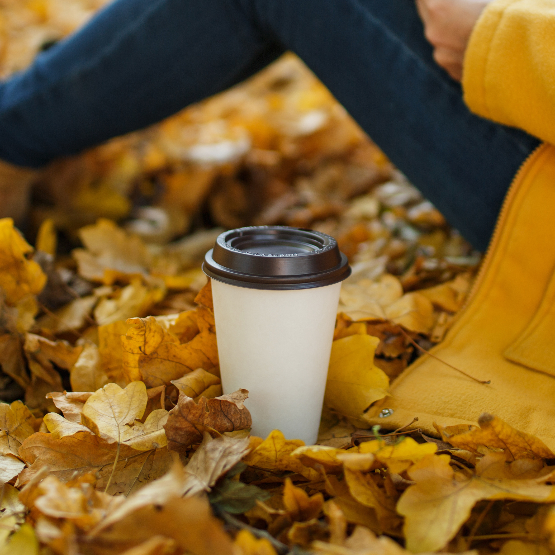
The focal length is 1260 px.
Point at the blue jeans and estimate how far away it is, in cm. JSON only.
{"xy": [251, 26], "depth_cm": 108.5}
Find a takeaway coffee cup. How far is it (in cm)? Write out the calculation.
Pixel: (278, 320)
Opposite edges: (270, 228), (283, 434)
Apparent span = √((283 - 270)² + (434 - 228)²) = 206 px
True span ≈ 13.0 cm
Distance from the camera = focal length × true span / apparent span = 1260 × 13.0 / 206 = 79.5 cm
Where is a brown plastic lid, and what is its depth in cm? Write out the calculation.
Pixel: (276, 258)
Opposite edges: (204, 256), (349, 263)
Apparent span = √((349 - 204)² + (263 - 256)²) = 145 px
True span ≈ 9.0 cm
Distance from the camera = focal length × true span / apparent span = 1260 × 9.0 / 145 = 78.2 cm
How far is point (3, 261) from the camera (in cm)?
98.9
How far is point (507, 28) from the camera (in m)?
0.861
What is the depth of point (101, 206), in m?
1.260
